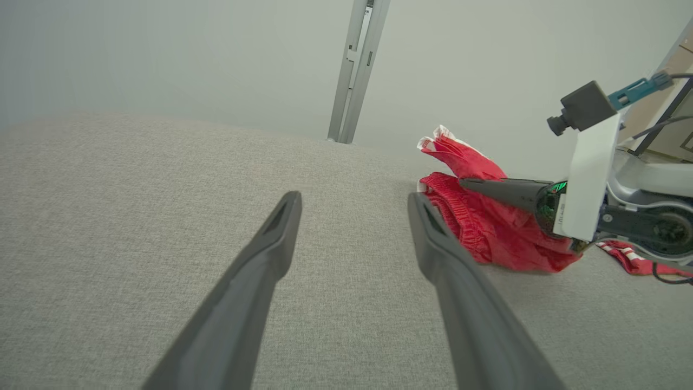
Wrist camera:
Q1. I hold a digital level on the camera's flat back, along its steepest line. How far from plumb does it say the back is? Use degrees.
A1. 38°

